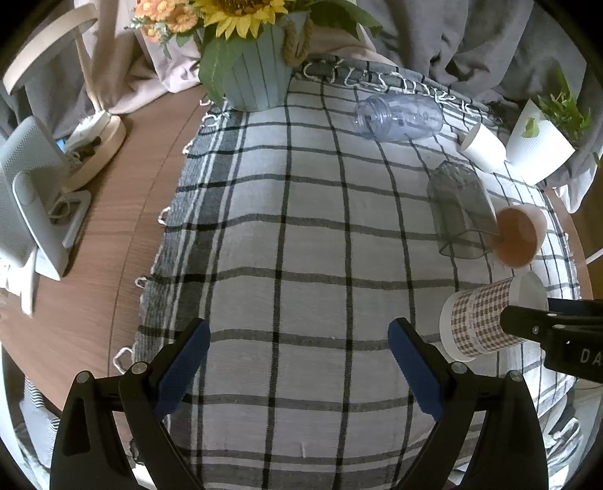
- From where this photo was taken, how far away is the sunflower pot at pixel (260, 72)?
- 23.0 centimetres
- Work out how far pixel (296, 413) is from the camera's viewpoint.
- 15.3 centimetres
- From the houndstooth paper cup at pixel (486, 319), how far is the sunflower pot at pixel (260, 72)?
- 36.5 centimetres
